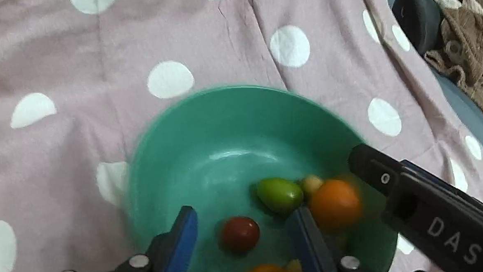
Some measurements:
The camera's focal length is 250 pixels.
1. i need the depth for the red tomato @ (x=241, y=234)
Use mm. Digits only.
195
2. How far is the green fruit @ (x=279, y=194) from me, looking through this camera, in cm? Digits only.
22.2
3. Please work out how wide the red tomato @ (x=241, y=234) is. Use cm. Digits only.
3.4
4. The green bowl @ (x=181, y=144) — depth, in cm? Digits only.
21.8
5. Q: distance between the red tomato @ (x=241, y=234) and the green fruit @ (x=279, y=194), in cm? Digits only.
5.1
